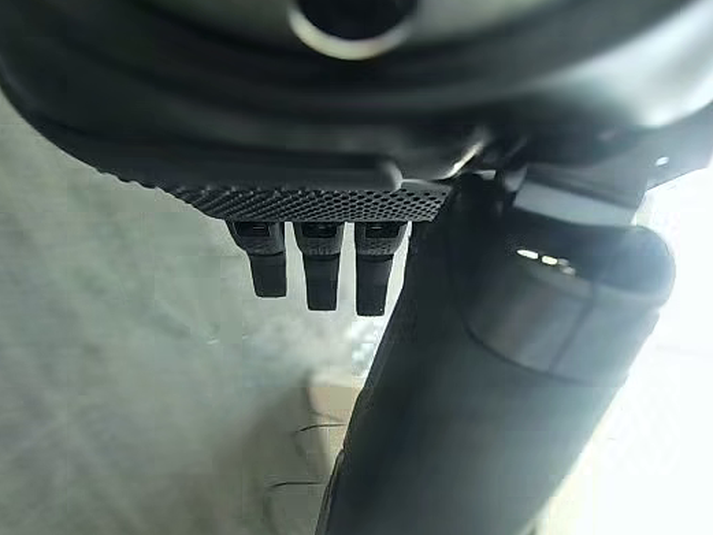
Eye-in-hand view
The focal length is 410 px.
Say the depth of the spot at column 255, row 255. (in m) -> 0.170 m
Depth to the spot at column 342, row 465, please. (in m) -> 0.085 m
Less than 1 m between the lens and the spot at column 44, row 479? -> yes
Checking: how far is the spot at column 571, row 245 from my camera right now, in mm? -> 63 mm
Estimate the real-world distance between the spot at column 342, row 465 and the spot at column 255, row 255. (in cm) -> 10.5 cm
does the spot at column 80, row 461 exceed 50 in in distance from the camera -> no
